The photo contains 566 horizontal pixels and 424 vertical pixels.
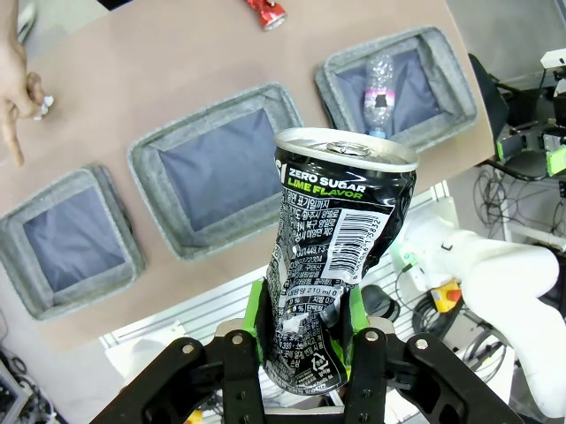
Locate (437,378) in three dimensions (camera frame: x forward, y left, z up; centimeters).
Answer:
(8.4, -4.7, -5.1)

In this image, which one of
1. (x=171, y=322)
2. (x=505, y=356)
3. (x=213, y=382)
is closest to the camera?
(x=213, y=382)

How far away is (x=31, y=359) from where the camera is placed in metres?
1.301

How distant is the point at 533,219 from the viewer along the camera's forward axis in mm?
1942

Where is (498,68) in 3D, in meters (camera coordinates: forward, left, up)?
(1.691, -1.454, 1.020)

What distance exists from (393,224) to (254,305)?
0.214 feet

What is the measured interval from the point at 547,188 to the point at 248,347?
9.137ft

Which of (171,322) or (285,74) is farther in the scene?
(171,322)

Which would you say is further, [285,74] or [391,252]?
[391,252]

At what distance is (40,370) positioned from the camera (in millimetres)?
1321

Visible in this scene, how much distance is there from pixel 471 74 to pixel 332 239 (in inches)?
30.24

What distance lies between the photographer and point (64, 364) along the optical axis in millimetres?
1353

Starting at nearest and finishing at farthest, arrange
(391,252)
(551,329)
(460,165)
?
(551,329) → (460,165) → (391,252)

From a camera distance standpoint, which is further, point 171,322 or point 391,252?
point 391,252

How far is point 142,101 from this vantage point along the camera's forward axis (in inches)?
20.60

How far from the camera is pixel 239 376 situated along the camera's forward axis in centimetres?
8.9

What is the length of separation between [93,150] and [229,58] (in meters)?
0.309

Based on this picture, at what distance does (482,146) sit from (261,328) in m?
0.774

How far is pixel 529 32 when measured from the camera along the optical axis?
5.532 feet

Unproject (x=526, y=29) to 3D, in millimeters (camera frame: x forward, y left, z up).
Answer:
(1680, -1892, 1477)

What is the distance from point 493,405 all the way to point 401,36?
627 mm

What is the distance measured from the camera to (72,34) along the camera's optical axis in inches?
18.17

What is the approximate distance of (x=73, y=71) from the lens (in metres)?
0.479
